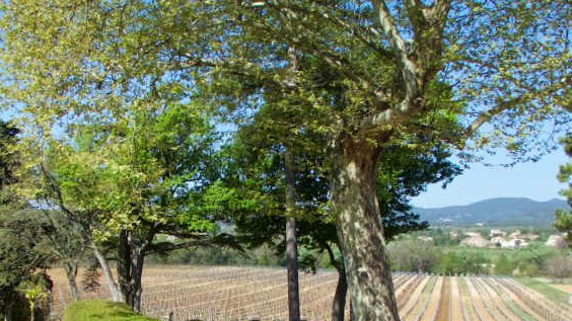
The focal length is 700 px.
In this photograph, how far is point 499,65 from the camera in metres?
11.3

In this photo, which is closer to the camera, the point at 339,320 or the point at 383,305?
the point at 383,305

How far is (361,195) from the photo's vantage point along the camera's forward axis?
12254 millimetres

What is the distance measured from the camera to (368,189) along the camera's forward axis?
12365 mm

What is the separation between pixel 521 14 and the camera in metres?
11.3

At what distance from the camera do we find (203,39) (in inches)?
465

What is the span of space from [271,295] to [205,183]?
3412 cm

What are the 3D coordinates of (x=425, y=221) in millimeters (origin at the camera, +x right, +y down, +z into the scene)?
(5751, 2508, 28470)

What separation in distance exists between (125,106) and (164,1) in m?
1.82

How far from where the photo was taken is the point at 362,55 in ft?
44.2

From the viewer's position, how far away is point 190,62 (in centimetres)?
1181

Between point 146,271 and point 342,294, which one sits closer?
point 342,294

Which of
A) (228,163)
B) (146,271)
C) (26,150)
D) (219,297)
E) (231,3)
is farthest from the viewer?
(146,271)

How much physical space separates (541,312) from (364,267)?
49955 millimetres

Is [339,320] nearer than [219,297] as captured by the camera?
Yes

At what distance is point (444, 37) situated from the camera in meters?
12.1

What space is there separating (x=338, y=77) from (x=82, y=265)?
84.9 feet

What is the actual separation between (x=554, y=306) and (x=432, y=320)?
20167 mm

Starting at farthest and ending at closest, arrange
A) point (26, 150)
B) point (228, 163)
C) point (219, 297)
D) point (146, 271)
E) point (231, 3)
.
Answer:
point (146, 271) → point (219, 297) → point (228, 163) → point (26, 150) → point (231, 3)

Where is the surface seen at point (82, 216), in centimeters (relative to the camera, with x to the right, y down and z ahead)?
(-785, 217, 2757)

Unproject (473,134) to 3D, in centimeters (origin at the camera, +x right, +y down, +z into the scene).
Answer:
(307, -43, 1130)

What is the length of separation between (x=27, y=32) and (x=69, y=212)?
1572cm

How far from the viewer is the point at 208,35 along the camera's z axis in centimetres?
1187
